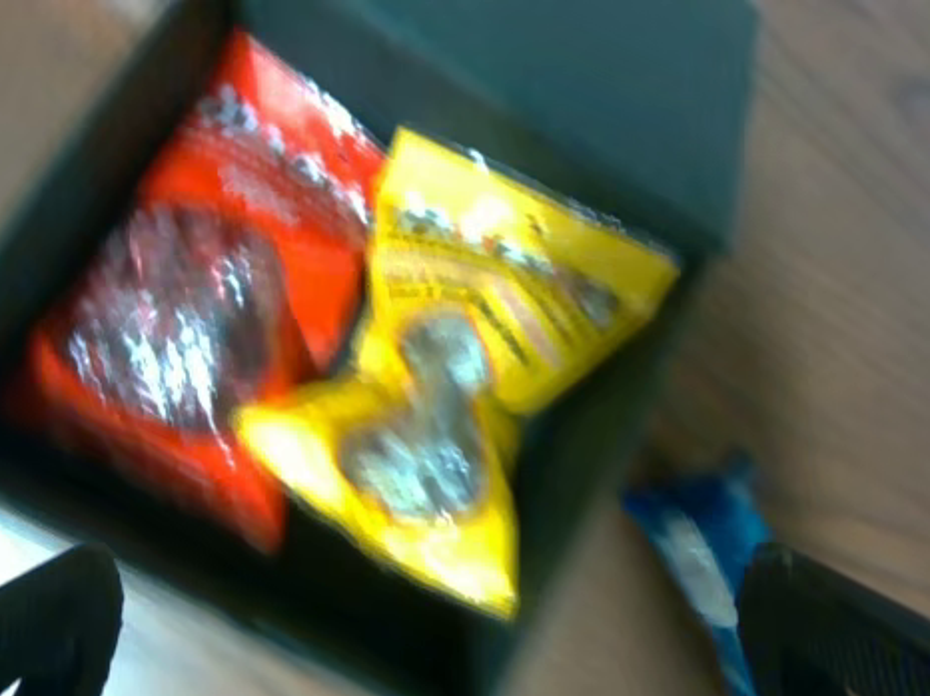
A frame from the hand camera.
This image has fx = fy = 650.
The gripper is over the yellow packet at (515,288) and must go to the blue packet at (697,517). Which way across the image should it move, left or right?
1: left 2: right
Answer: 2
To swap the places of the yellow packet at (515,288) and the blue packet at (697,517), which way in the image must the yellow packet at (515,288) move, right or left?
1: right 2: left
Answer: 1
